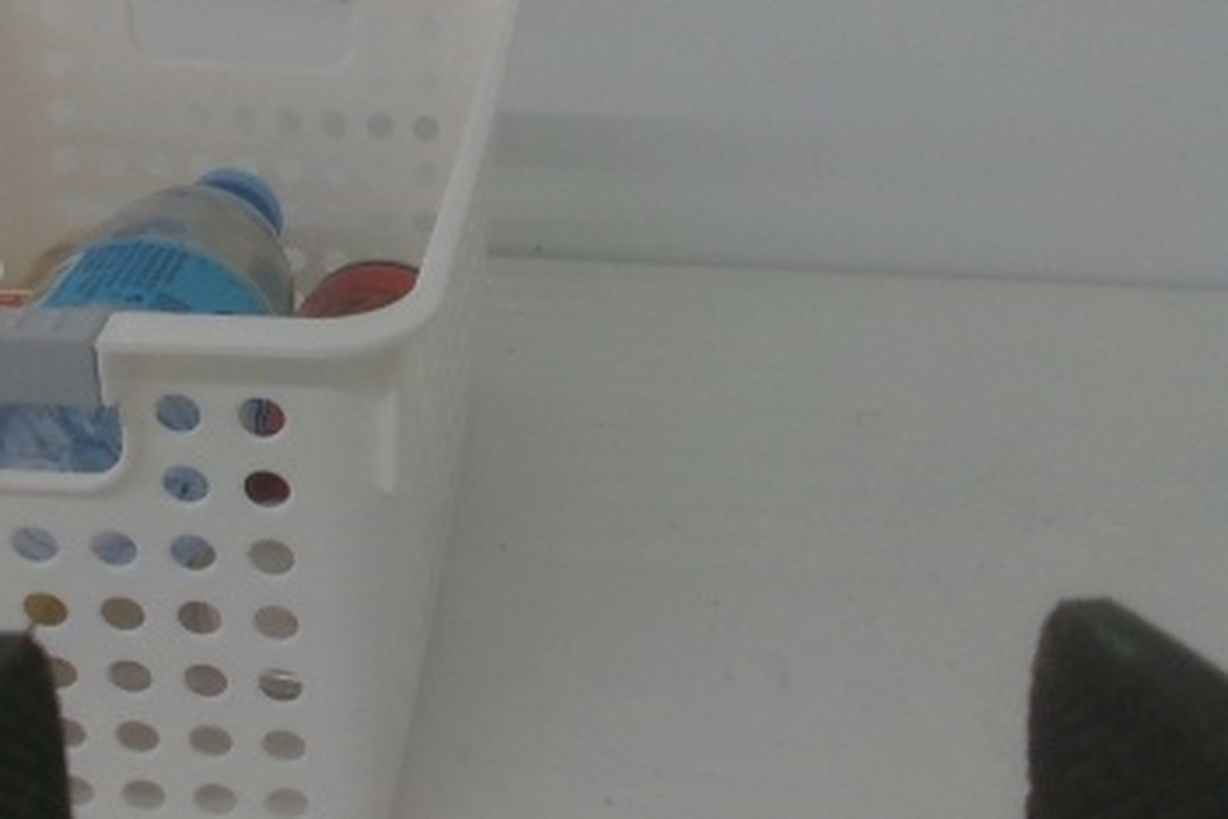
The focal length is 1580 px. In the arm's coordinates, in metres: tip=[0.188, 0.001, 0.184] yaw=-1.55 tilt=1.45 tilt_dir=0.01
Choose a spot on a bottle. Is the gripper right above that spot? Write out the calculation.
Bottle: pixel (183, 257)
Where the gripper would land: below the image
Offset right in the image: about -0.075 m
Offset up in the image: about 0.258 m
Image right, in the arm's axes = (cos(yaw), sin(yaw)) = (cos(-1.55), sin(-1.55)) = (0.021, -1.000)
Image up, in the arm's axes = (-sin(yaw), cos(yaw)) = (1.000, 0.021)
Move = offset right * image right + offset up * image up = -0.075 * (0.021, -1.000) + 0.258 * (1.000, 0.021) = (0.256, 0.080) m
Goal = tip + move = (0.188, 0.001) + (0.256, 0.080) = (0.444, 0.081) m
Distance to move = sqrt(0.256^2 + 0.080^2) = 0.268 m
Lined up (within 0.02 m)? 0.268 >= 0.02, so no
